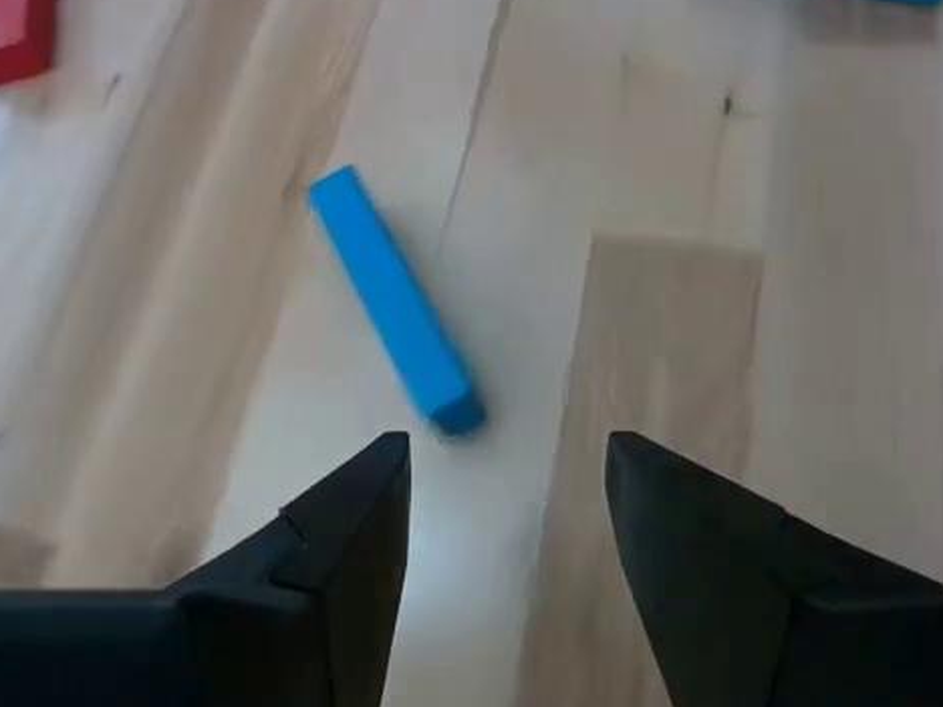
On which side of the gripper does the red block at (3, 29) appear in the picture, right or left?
left

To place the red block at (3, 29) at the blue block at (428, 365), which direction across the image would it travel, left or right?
right

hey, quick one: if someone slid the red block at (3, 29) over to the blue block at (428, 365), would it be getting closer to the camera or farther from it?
closer

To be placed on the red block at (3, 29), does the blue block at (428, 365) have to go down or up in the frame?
up

